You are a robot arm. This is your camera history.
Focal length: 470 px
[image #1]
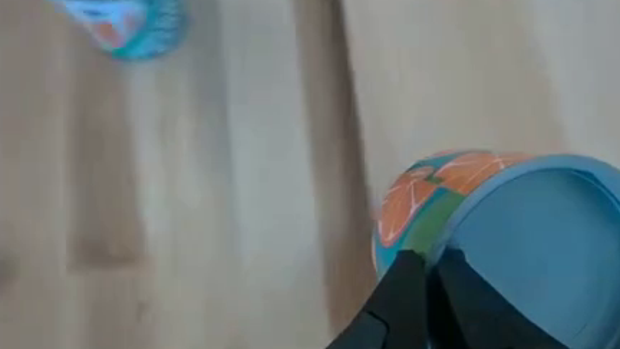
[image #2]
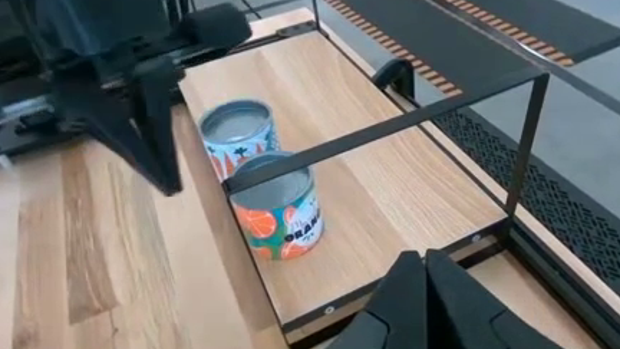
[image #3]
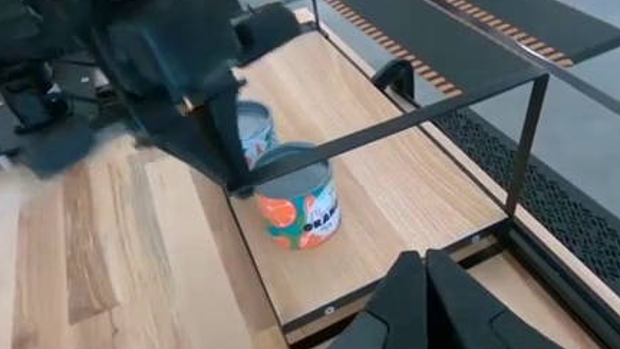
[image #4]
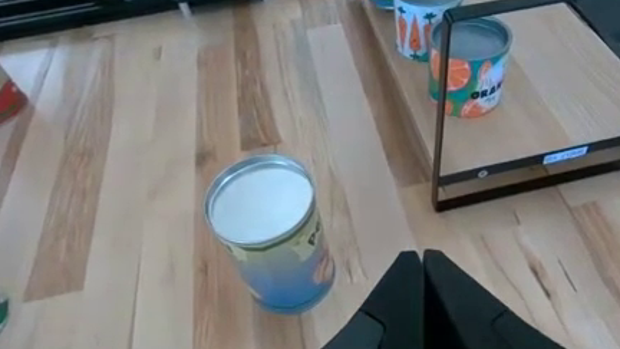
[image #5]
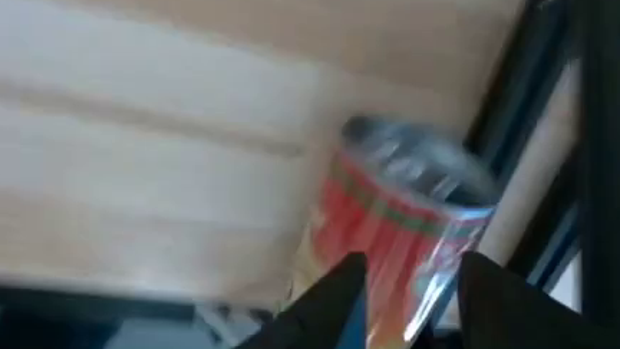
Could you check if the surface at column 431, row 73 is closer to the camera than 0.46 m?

Yes.

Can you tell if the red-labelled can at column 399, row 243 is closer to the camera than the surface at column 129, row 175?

Yes.

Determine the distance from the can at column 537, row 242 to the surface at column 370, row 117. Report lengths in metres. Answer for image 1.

0.125

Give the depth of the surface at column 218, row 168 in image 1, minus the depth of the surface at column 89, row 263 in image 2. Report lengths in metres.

-0.198

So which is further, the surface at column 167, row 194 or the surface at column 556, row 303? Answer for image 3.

surface at column 167, row 194

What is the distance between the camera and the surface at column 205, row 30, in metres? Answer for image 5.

0.192

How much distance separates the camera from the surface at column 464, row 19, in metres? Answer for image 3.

2.656

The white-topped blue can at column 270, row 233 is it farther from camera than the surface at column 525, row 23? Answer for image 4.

No.

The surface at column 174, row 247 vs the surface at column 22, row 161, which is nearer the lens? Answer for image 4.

surface at column 174, row 247

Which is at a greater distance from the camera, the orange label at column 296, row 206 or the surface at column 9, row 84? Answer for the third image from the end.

surface at column 9, row 84

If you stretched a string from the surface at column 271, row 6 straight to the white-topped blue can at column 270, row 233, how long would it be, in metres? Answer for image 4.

0.433

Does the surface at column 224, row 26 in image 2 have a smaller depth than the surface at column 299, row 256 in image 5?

No.

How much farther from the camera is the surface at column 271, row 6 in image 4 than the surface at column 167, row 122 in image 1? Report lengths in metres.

0.360

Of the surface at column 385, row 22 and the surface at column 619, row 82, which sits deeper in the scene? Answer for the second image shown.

surface at column 385, row 22

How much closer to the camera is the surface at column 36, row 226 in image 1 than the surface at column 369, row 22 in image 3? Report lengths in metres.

2.488

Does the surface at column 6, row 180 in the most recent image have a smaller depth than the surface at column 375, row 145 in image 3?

Yes.

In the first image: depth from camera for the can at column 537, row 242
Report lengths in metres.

0.112

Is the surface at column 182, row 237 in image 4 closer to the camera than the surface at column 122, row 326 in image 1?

No.

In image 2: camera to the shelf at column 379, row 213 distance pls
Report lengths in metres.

0.387

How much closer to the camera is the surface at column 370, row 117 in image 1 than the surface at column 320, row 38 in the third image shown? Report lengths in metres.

0.415

